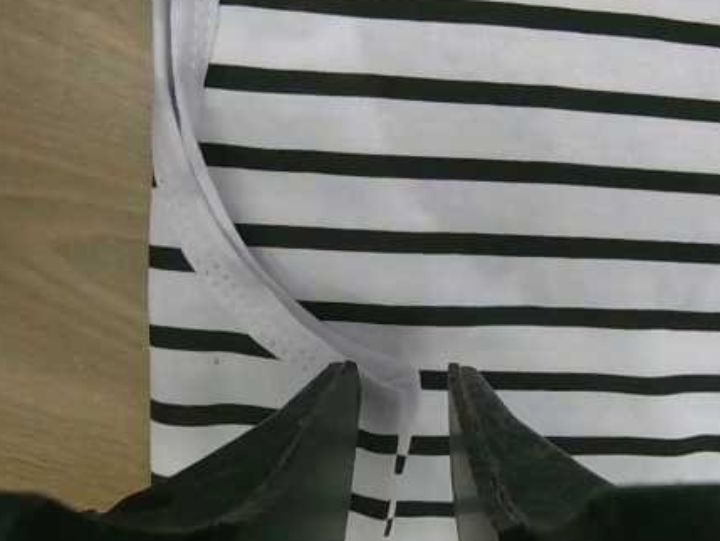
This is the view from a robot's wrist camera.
quick check: the striped cloth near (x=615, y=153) left or right of the tool tip
Answer:
For the striped cloth, it's right.
How much more forward travel do the fingers need to be level with the striped cloth? Use mm.
Answer:
Roughly 55 mm.
